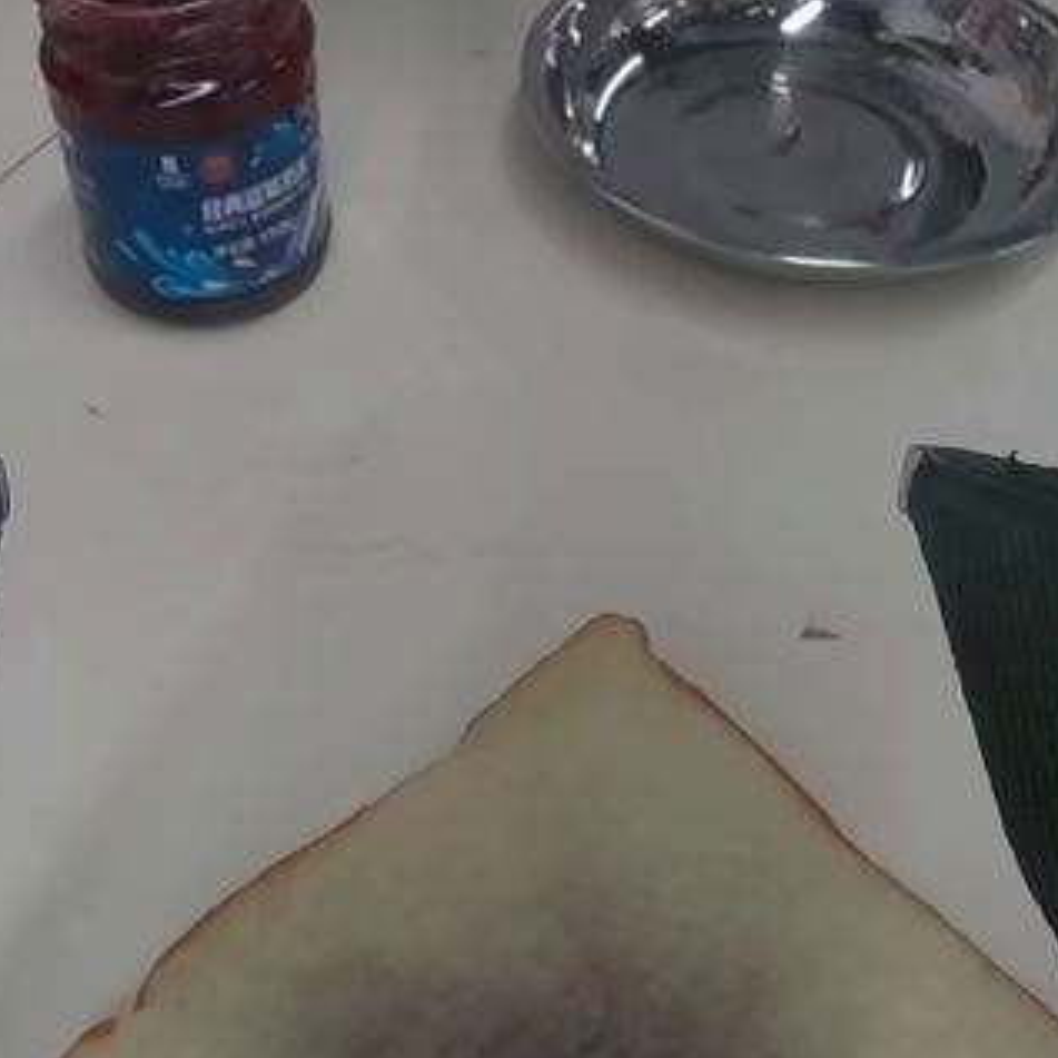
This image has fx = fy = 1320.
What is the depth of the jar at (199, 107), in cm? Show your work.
Physical span ≈ 5.2 cm
Endpoints: (59, 121), (315, 97)
Span in the image = √((315 − 59)² + (121 − 97)²) = 257 px
Depth = focal length × physical span ÷ span in the image = 1320 × 5.2 ÷ 257 = 26.7 cm
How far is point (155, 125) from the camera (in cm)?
25.6
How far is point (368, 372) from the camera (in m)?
0.283
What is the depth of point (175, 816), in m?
0.212
